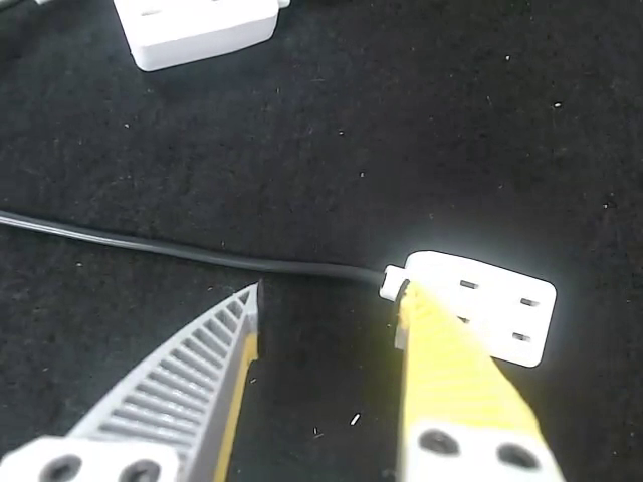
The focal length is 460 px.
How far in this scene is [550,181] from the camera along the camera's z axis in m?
0.187

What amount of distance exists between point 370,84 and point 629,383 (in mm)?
158

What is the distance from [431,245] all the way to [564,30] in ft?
0.372

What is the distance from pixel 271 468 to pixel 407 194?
4.29 inches

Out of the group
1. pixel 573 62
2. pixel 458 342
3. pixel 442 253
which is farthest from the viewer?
pixel 573 62

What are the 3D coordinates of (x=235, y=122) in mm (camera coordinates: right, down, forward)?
(-27, -41, 166)

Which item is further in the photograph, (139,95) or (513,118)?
(513,118)

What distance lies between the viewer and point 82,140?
15.6 centimetres

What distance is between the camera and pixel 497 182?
0.183 m

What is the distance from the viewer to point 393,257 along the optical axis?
171mm

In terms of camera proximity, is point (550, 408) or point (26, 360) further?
point (550, 408)

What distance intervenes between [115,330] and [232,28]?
0.108 m

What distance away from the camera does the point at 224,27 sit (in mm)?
153

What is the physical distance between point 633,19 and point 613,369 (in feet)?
0.505

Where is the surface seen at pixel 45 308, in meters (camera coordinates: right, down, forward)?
(-0.085, 0.024, 0.148)

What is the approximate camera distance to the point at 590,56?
197 millimetres

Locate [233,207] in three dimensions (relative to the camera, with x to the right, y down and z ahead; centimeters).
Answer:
(-2.7, -1.0, 16.2)

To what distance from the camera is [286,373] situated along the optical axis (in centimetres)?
16.0

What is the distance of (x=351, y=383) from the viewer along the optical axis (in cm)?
16.3

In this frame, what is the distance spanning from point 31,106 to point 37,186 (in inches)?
1.08

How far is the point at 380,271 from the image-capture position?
0.556ft

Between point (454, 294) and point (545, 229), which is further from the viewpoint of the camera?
point (545, 229)

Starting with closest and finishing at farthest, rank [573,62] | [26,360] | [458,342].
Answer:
[458,342], [26,360], [573,62]
